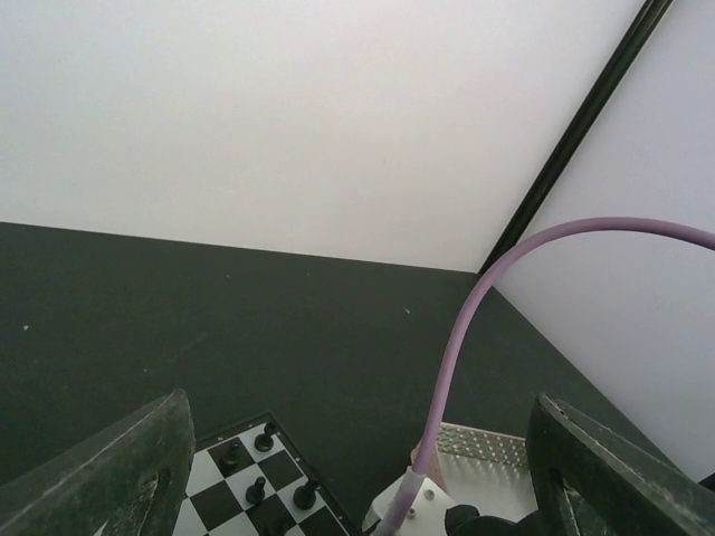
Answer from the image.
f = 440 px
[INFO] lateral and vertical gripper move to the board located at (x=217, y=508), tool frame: left 11.4 centimeters, then down 24.3 centimeters
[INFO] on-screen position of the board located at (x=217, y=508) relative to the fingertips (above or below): below
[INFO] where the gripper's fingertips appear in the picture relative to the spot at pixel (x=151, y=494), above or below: above
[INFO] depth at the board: 34.0 centimeters
